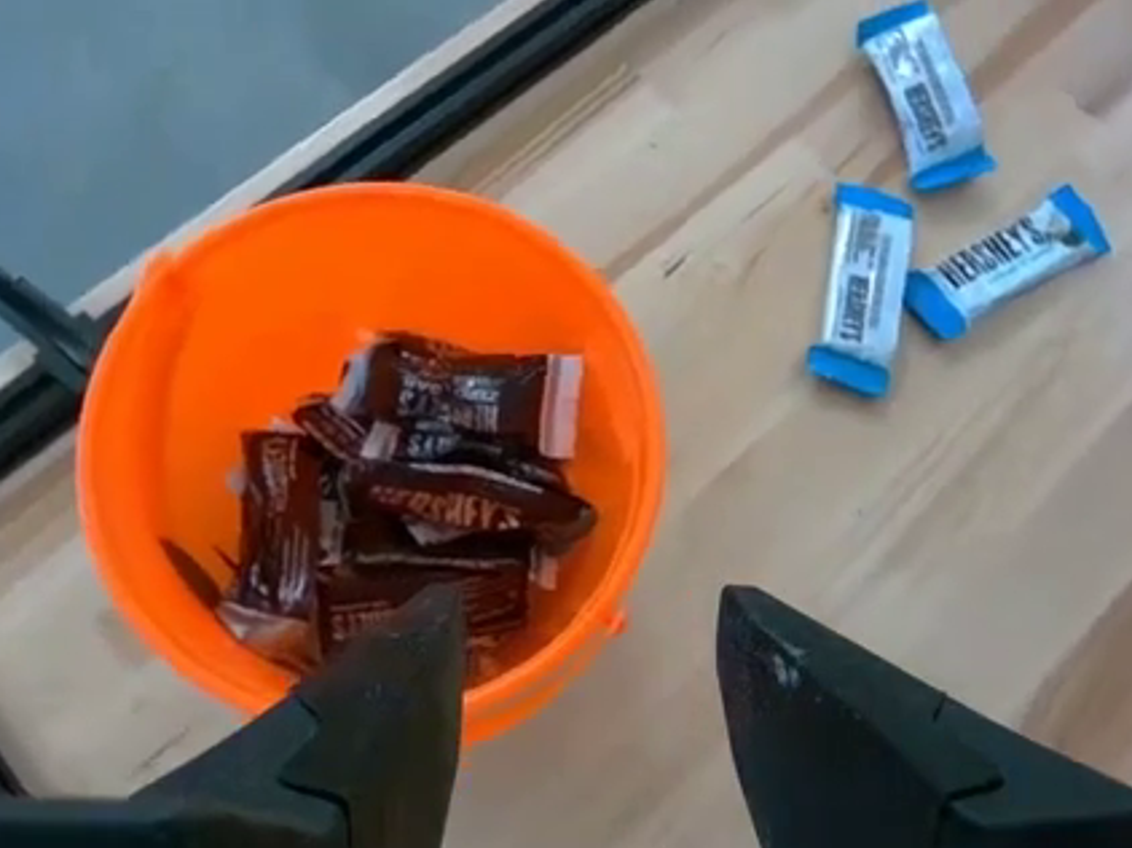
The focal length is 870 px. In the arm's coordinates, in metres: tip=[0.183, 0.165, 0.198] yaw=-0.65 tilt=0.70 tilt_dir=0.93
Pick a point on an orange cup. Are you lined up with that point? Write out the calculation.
Orange cup: pixel (167, 366)
Going straight down, the gripper lands at: (557, 738)
Error right in the picture ≈ -0.112 m
Error up in the picture ≈ 0.096 m
Picture right, in the arm's axes = (cos(yaw), sin(yaw)) = (cos(-0.65), sin(-0.65)) = (0.796, -0.605)
Picture up, in the arm's axes = (-sin(yaw), cos(yaw)) = (0.605, 0.796)
Move = error right × picture right + error up × picture up = -0.112 × (0.796, -0.605) + 0.096 × (0.605, 0.796) = (-0.031, 0.144) m
Goal = tip + move = (0.183, 0.165) + (-0.031, 0.144) = (0.152, 0.309) m
Distance to move = √((-0.031)² + 0.144²) = 0.147 m
Lined up (within 0.02 m)? 0.147 ≥ 0.02, so no
